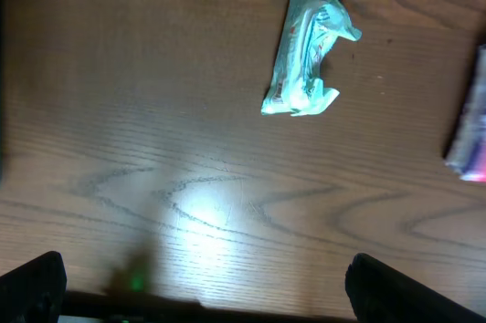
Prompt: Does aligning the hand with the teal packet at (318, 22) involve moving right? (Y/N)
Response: Y

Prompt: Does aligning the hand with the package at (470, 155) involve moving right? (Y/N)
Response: Y

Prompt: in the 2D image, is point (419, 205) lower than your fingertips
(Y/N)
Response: N

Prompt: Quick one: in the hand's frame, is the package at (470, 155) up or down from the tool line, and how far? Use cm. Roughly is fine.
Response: down: 6 centimetres

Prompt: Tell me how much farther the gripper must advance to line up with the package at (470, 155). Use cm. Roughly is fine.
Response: 22 centimetres

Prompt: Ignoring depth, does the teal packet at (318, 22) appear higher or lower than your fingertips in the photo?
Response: higher

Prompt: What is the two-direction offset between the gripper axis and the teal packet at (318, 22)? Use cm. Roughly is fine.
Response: right: 10 centimetres, up: 7 centimetres

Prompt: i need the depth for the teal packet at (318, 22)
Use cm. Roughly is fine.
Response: 25 centimetres

